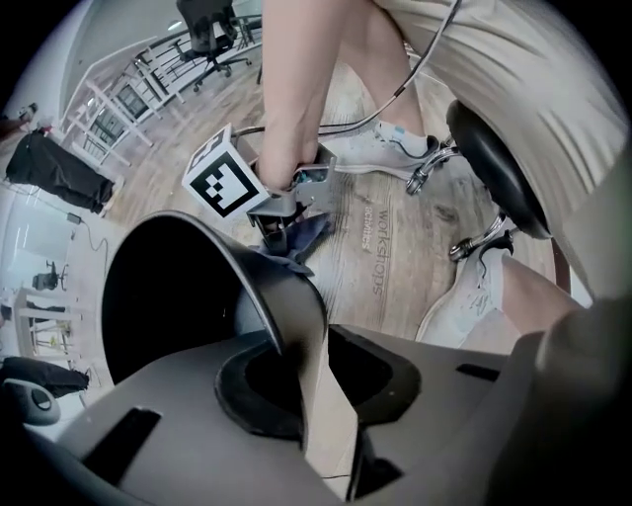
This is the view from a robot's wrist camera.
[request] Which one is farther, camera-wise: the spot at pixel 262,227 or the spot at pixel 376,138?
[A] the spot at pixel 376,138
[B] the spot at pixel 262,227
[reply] A
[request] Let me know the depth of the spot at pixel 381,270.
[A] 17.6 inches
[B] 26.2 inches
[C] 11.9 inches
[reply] C
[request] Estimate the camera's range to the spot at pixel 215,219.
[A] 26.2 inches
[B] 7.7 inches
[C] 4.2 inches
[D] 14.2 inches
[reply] D
